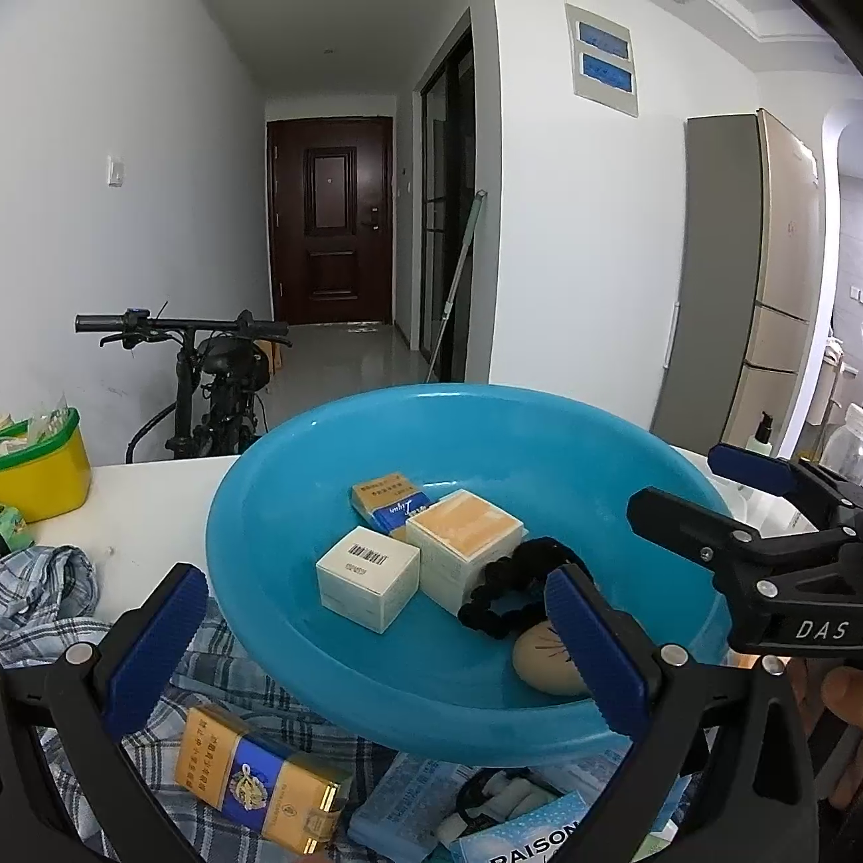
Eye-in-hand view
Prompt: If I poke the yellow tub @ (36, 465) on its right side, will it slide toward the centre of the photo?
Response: no

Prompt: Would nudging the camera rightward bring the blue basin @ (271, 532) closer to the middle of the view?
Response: no

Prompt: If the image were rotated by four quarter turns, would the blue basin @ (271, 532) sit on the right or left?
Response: left

